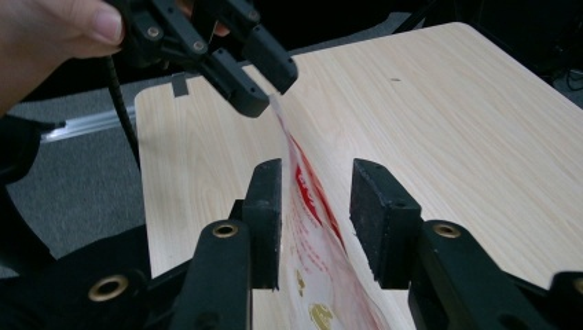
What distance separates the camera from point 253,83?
167 millimetres

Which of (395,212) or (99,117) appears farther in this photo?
(99,117)

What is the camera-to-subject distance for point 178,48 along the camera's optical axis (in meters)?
0.16

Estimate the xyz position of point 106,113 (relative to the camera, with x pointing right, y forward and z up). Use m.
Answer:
(-0.758, 1.220, 0.210)

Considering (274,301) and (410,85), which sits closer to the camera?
(274,301)

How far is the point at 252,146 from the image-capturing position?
14.93 inches

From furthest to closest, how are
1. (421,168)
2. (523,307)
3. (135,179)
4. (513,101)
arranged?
(135,179)
(513,101)
(421,168)
(523,307)

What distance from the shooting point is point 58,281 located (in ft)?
1.13

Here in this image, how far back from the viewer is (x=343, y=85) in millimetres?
447

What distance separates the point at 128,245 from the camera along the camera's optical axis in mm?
381

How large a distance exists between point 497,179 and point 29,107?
161.4 cm

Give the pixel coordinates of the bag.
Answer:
[312, 227]

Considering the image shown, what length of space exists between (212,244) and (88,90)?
4.696 ft

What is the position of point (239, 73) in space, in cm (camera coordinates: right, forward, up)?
(-2.8, 16.6, 5.0)

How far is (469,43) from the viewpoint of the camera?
51.4cm

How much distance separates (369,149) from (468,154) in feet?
0.41

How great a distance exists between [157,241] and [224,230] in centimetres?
27.5

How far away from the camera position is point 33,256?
432 mm
